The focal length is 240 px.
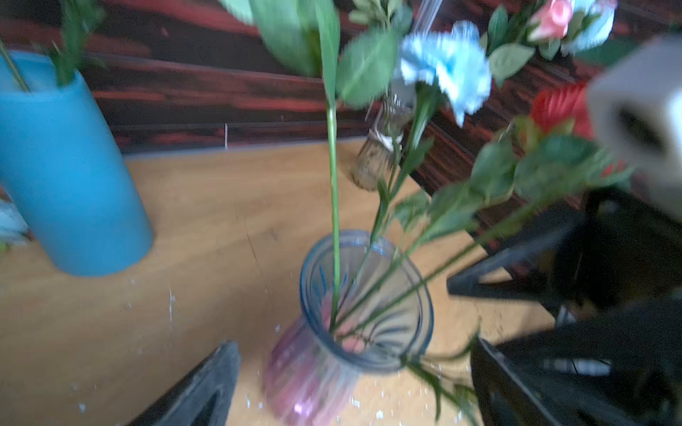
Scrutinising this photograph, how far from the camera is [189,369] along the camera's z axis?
27.3 centimetres

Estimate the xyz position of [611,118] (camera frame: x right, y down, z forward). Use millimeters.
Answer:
(92, -32, 83)

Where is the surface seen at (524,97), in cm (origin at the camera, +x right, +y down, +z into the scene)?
(39.5, -25.0, 53.9)

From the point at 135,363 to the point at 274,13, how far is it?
0.344 m

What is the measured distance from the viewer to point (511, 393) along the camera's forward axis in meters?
0.071

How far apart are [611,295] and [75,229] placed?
1.418ft

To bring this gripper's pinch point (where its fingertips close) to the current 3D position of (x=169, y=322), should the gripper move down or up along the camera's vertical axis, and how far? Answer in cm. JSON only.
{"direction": "down", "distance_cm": 7.3}

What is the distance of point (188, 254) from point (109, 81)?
274 millimetres

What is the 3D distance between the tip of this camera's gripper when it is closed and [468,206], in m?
0.141

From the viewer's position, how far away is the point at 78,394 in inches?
9.14

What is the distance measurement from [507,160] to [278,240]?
0.357 m

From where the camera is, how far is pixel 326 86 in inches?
5.51

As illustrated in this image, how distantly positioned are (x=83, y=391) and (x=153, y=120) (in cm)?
38.5

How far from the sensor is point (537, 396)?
0.218ft

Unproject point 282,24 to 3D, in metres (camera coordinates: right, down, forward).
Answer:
(-0.036, -0.096, 0.127)

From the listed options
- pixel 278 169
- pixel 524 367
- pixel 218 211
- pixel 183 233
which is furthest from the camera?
pixel 278 169

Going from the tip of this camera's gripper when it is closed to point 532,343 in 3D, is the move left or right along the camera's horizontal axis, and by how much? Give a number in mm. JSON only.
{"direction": "right", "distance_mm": 81}

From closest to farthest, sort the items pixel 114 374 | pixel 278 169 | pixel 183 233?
pixel 114 374 < pixel 183 233 < pixel 278 169

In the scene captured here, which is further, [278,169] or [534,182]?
[278,169]

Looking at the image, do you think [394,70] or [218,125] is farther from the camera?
[218,125]

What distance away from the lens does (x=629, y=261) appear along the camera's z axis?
111 millimetres

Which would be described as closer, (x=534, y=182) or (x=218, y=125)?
(x=534, y=182)

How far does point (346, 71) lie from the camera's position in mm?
149

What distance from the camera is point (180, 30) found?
37.1 centimetres

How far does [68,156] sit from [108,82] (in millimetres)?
242

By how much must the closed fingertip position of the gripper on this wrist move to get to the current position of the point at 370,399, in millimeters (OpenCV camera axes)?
(28, 179, 223)

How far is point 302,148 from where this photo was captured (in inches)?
25.18
